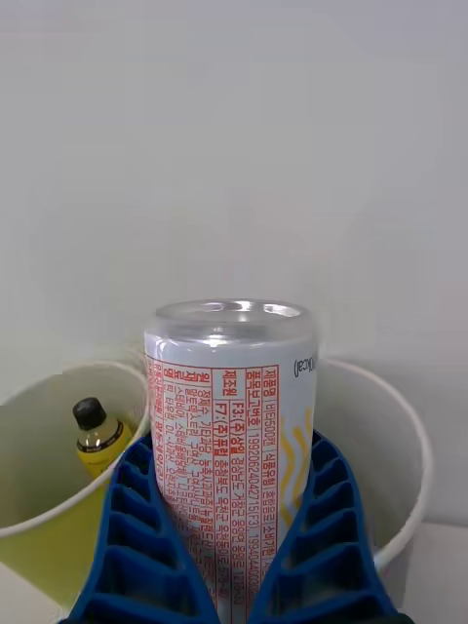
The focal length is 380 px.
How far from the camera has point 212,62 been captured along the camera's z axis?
0.26 metres

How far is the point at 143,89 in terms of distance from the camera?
27.8cm

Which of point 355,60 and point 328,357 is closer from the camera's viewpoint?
point 355,60

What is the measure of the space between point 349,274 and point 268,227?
0.235 ft

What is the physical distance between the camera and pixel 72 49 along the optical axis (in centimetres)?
27.8

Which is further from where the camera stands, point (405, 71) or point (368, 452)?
point (368, 452)

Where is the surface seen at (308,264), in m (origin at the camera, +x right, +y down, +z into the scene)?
(0.059, -0.037, 0.297)

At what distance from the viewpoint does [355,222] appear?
27.3 cm

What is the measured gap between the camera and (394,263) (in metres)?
0.28

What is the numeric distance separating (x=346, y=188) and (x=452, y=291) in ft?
0.36

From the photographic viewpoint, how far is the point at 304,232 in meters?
0.29

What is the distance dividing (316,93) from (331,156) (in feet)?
0.14

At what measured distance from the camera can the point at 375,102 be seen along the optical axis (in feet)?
0.79

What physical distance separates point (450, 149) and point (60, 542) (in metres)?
0.40

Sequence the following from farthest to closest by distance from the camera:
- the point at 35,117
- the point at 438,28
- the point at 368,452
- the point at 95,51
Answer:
the point at 368,452
the point at 35,117
the point at 95,51
the point at 438,28

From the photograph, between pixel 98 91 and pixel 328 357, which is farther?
pixel 328 357

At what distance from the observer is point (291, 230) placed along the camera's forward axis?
0.952 ft

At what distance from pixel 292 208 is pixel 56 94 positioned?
205 millimetres

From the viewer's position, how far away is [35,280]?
1.243 ft

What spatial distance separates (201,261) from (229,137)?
0.10 m

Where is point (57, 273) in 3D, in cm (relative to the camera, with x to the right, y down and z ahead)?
(-17.0, -3.8, 36.8)

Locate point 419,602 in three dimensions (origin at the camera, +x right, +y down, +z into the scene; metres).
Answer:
(0.181, 0.280, 0.367)

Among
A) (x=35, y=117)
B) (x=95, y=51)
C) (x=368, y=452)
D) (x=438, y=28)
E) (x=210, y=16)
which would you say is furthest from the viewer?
(x=368, y=452)
